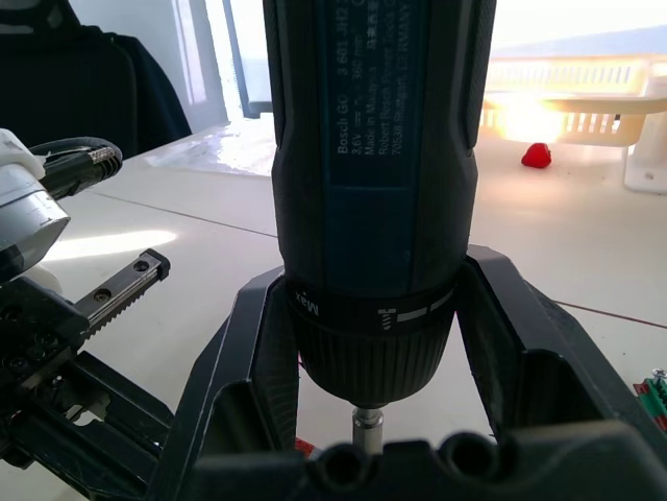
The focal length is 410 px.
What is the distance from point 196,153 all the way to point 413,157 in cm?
70.2

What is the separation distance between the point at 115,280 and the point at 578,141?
0.423 meters

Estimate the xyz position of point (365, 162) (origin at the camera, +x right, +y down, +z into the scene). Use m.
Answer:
(0.004, -0.014, 0.063)

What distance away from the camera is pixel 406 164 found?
0.062 m

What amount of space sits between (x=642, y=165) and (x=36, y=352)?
548 mm

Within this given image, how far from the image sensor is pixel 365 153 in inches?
2.45

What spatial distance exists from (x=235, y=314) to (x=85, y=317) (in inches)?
3.66

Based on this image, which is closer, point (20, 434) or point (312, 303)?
point (312, 303)

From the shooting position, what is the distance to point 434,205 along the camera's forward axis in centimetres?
6.6

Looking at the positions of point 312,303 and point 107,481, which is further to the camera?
point 107,481

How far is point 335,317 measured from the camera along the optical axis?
0.076 meters

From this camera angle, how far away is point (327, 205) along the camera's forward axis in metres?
0.067

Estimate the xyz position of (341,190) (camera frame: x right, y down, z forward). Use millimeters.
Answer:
(1, -10, 65)

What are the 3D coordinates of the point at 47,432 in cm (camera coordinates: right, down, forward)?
(-8.9, 5.5, 12.2)

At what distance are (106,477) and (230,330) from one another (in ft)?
0.274

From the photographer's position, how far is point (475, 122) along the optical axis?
67 millimetres

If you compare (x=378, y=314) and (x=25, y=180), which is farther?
(x=25, y=180)

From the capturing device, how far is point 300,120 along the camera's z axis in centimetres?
6.4

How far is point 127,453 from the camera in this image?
11.9 cm

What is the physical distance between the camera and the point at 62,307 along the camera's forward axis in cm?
13.4

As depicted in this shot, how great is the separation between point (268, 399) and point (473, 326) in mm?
39
